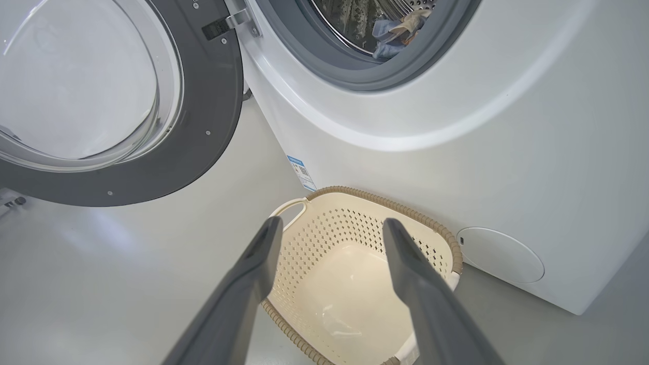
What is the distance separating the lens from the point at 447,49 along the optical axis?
0.709ft

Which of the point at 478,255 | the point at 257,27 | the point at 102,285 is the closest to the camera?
the point at 478,255

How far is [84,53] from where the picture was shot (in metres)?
0.304

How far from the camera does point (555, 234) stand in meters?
0.227

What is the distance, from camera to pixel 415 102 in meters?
0.269

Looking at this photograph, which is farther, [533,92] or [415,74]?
[415,74]

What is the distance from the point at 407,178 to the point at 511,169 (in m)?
0.125

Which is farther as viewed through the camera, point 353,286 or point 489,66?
point 353,286

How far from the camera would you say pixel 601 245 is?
20.1 centimetres

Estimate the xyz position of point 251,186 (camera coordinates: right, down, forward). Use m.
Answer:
(-0.229, 0.013, 0.797)

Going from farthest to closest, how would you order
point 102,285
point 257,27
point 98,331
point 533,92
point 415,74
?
point 102,285
point 98,331
point 257,27
point 415,74
point 533,92

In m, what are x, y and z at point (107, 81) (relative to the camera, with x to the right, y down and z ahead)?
(-0.295, -0.138, 0.331)

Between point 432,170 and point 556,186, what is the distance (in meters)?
0.111

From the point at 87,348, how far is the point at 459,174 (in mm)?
787

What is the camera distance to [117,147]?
1.262ft

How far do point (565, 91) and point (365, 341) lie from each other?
14.49 inches

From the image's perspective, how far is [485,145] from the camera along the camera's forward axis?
22.2 cm

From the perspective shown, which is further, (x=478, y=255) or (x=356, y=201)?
(x=356, y=201)

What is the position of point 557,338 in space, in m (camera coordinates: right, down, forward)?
(0.271, 0.182, 0.276)

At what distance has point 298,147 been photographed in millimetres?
524

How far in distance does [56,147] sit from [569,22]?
0.575m

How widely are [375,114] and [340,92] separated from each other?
0.062 meters

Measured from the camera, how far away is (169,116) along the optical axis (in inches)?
15.35
